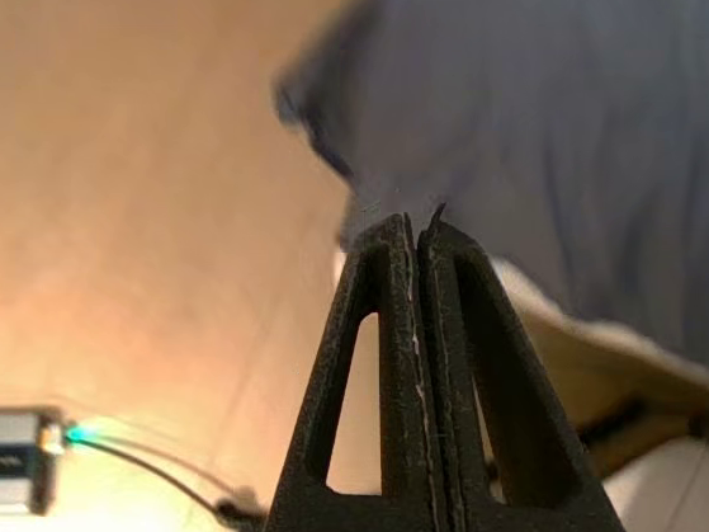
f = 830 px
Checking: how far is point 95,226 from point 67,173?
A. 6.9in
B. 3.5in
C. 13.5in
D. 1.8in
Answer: B. 3.5in
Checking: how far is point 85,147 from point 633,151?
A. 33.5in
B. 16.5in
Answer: A. 33.5in
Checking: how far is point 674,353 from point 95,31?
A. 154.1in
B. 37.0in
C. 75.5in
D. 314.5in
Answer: B. 37.0in
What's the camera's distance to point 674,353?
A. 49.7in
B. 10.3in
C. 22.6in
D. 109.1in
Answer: C. 22.6in
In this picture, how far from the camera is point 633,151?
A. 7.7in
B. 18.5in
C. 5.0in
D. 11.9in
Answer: B. 18.5in
